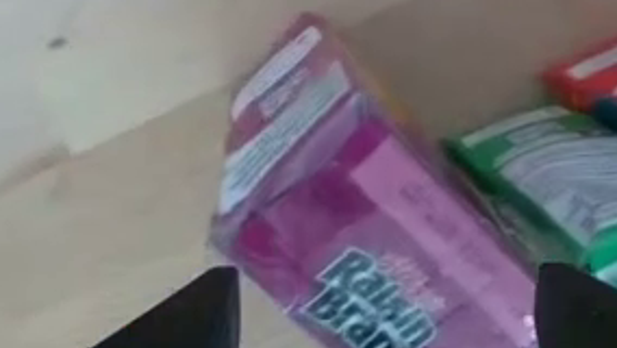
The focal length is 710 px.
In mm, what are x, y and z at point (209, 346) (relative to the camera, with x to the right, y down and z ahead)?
(-12, 21, 86)

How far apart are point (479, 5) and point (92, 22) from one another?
133mm

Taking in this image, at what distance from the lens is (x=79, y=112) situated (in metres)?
0.247

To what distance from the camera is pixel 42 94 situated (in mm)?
245

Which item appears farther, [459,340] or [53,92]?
[53,92]

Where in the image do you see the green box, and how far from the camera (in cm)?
(600, 192), 16.8 cm

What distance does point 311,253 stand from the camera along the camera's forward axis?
0.452ft

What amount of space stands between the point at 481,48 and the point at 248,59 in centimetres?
8.2

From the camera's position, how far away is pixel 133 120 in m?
0.250

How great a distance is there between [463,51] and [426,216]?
127 millimetres

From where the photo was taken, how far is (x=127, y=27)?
9.42 inches

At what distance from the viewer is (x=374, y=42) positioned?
24.6 cm

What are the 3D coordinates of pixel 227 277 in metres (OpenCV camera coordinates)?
(-0.012, 0.015, 0.102)

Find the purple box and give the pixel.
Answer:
(372, 268)

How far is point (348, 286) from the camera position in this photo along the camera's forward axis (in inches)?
5.50

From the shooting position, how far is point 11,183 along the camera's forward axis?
25.5cm

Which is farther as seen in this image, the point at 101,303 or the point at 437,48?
the point at 101,303

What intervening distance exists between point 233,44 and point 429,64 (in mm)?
69

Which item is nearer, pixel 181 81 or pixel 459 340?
pixel 459 340
